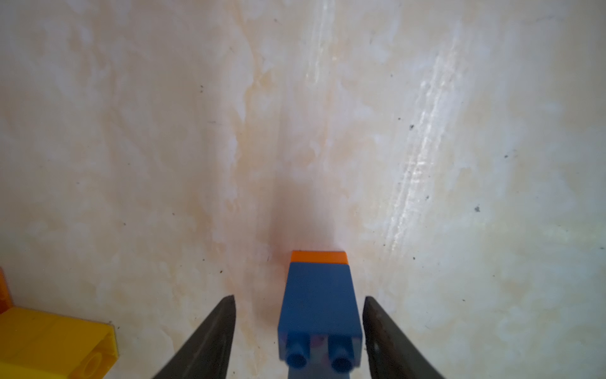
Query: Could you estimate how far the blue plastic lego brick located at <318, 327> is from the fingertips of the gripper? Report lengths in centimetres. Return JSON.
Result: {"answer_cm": 1.7}
